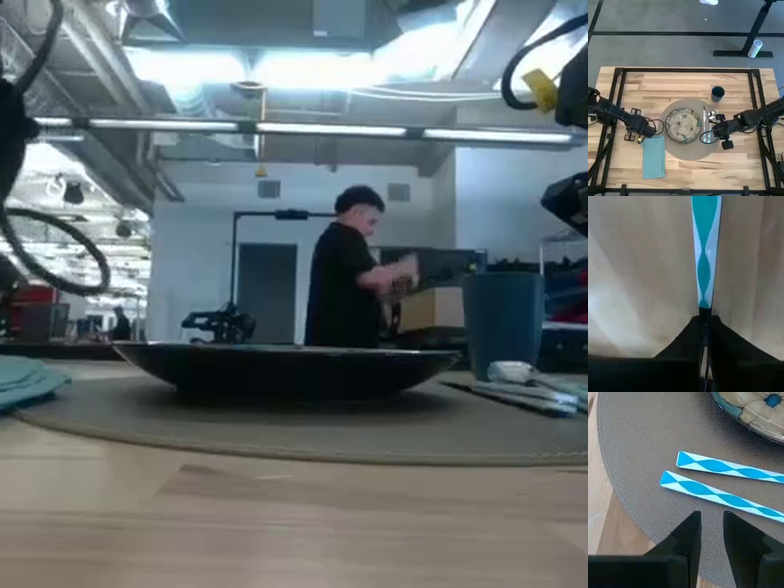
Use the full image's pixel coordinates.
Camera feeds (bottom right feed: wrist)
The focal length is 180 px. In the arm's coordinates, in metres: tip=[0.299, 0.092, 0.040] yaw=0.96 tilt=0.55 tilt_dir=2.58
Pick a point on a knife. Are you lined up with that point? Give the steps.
Knife: at (741, 472)
Going straight down, the gripper lands at: (710, 521)
Gap right in the picture ≈ 0.029 m
Gap up in the picture ≈ 0.045 m
Picture right, in the arm's axes = (cos(yaw), sin(yaw)) = (cos(0.96), sin(0.96)) = (0.574, 0.819)
Picture up, in the arm's axes = (-sin(yaw), cos(yaw)) = (-0.819, 0.574)
Move = gap right * picture right + gap up * picture up = 0.029 * (0.574, 0.819) + 0.045 * (-0.819, 0.574) = (-0.020, 0.050) m
New position = tip + move = (0.299, 0.092) + (-0.020, 0.050) = (0.279, 0.142) m
Distance to move = sqrt((-0.020)^2 + 0.050^2) = 0.054 m
Lined up (within 0.02 m)? 0.054 >= 0.02, so no
